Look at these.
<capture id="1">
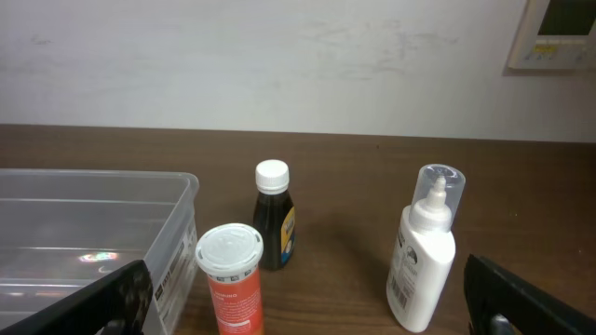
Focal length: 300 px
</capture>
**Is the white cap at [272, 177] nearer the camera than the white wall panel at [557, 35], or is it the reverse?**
the white cap

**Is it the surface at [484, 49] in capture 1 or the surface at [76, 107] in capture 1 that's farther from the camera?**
the surface at [76, 107] in capture 1

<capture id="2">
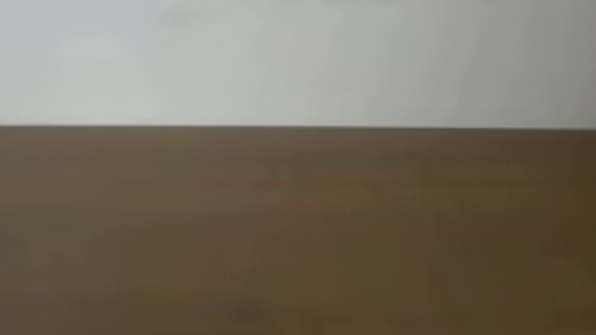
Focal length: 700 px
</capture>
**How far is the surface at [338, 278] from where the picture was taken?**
42.1 centimetres

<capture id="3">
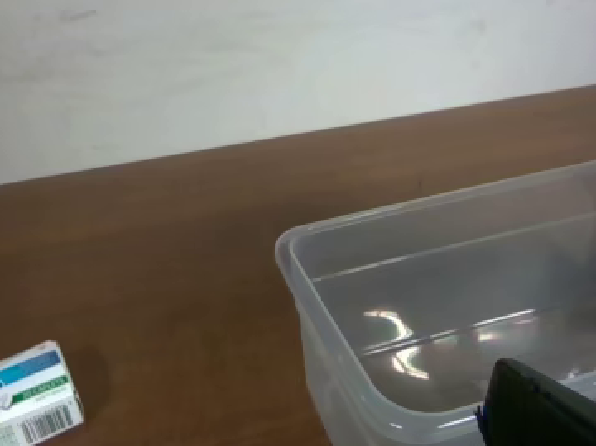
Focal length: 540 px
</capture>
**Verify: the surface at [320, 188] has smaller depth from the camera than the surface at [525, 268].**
no

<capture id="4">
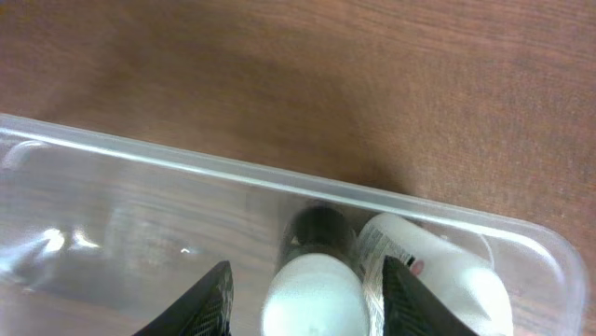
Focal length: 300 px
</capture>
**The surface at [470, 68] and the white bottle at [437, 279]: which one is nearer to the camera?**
the white bottle at [437, 279]

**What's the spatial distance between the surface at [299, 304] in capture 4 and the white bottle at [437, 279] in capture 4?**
4.8 centimetres

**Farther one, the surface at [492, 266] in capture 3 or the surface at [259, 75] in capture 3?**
the surface at [259, 75] in capture 3

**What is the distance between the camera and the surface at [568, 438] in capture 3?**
7.9 centimetres

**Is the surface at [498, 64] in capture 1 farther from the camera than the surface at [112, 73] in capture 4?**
yes

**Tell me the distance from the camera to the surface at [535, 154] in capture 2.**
59.0 centimetres

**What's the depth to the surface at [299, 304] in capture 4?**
8.1 centimetres

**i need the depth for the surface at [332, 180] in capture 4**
19.7 centimetres

